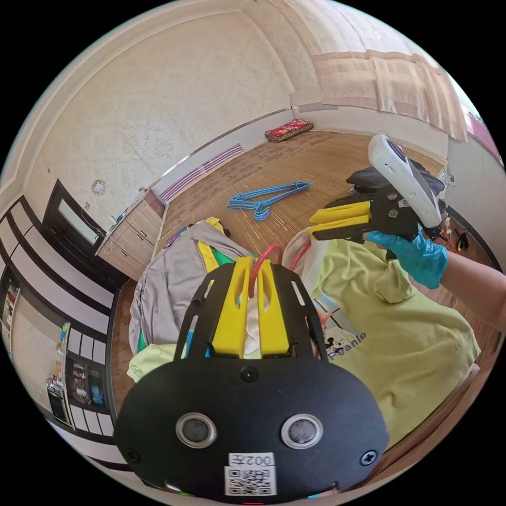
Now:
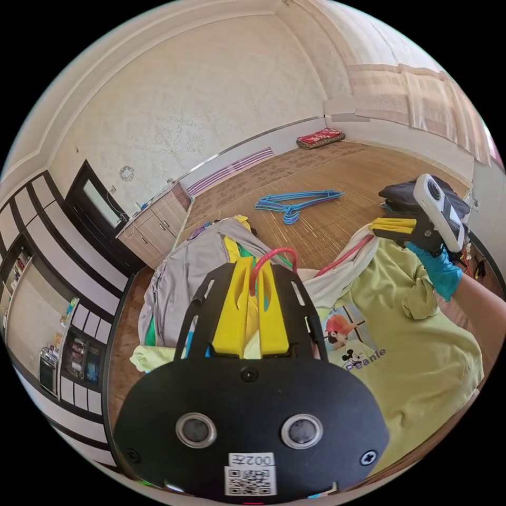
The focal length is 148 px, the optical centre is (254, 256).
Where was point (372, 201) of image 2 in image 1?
[342, 188]
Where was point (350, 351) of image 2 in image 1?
[331, 339]
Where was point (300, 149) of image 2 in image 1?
[269, 143]
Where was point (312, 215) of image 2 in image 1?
[283, 209]
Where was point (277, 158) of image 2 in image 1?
[247, 155]
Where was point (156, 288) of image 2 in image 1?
[140, 301]
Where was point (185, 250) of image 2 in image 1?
[163, 258]
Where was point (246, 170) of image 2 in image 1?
[217, 169]
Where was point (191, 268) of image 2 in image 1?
[170, 276]
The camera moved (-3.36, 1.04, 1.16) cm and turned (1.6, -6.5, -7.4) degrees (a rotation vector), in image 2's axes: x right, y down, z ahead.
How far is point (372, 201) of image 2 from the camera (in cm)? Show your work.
In image 1: (342, 188)
Lens distortion: too large to triangulate
Depth by eye ≈ 51.5 cm
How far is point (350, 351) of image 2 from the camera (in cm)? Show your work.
In image 1: (331, 339)
Lens distortion: too large to triangulate
Depth by eye ≈ 24.7 cm
